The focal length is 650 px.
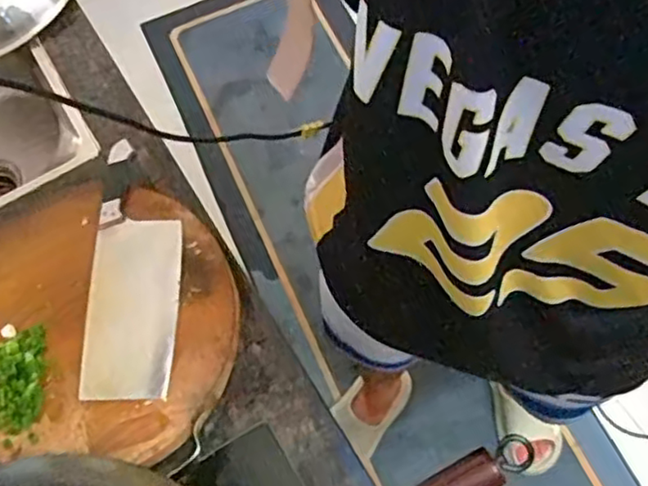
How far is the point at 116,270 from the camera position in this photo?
0.769 m

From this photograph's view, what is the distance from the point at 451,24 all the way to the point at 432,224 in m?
0.176

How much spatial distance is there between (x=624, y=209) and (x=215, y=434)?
0.529 m

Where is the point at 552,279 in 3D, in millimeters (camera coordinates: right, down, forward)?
(160, 26, 459)

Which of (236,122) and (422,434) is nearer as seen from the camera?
(422,434)

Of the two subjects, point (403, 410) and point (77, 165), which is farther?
point (403, 410)

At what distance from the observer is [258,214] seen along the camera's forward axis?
5.626 ft

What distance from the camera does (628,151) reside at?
302mm

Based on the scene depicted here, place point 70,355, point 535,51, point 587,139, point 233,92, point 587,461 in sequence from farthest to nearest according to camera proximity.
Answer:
point 233,92, point 587,461, point 70,355, point 587,139, point 535,51

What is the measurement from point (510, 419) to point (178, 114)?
4.243 ft

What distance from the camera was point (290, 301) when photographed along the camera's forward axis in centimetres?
164.0

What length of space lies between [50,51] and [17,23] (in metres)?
0.104

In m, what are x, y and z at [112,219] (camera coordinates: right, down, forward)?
(-0.255, -0.028, 0.791)

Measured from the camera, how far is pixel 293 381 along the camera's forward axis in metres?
0.749

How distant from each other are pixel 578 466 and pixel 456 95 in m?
1.389

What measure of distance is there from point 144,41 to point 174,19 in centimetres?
11.9

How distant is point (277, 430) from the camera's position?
729mm

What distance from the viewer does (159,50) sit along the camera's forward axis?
203.4 centimetres

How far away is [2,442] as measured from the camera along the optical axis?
0.702m

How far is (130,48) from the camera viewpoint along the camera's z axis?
2019 mm

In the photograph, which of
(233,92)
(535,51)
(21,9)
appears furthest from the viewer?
(233,92)

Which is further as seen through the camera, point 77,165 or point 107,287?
point 77,165

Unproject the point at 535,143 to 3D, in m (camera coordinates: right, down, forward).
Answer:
(0.105, -0.049, 0.324)
